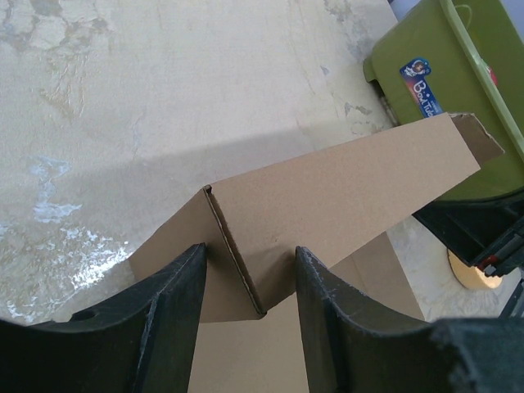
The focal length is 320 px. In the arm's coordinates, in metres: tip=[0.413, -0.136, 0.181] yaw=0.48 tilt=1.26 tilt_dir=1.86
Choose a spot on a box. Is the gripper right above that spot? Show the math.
Box: pixel (330, 200)
Spot straight below the gripper: (249, 251)
Offset right in the picture ≈ 0.043 m
Offset up in the picture ≈ 0.031 m
Picture right, in the arm's axes = (cos(yaw), sin(yaw)) = (cos(0.48), sin(0.48)) = (0.887, 0.462)
Picture up, in the arm's axes = (-sin(yaw), cos(yaw)) = (-0.462, 0.887)
Move = offset right · picture right + offset up · picture up = 0.043 · (0.887, 0.462) + 0.031 · (-0.462, 0.887) = (0.024, 0.047) m
New position = tip + move = (0.413, -0.136) + (0.024, 0.047) = (0.437, -0.089) m
Distance to move = √(0.024² + 0.047²) = 0.053 m
Lined up (within 0.02 m)? 0.053 ≥ 0.02, so no
